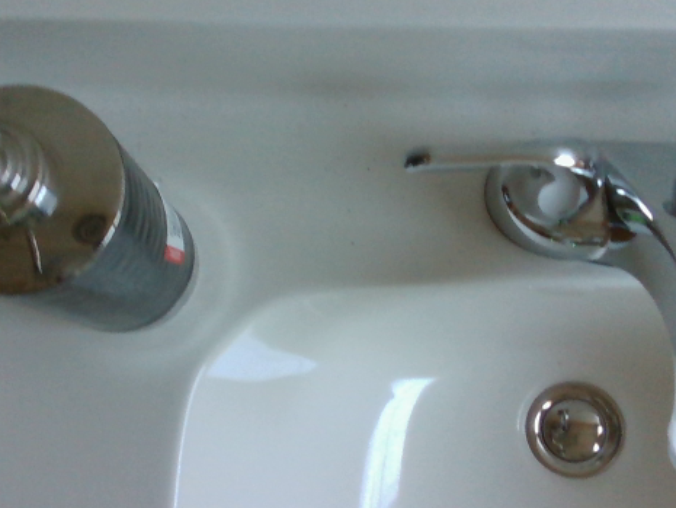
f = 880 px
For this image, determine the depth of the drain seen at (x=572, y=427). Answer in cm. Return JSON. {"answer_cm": 51.9}
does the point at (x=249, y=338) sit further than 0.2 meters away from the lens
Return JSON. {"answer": true}
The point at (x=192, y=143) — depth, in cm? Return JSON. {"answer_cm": 39.4}
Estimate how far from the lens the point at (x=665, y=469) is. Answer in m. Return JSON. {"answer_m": 0.516}
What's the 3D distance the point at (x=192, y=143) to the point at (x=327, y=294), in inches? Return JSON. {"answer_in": 3.6}
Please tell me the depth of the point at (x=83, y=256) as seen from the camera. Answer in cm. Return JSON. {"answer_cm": 24.8}
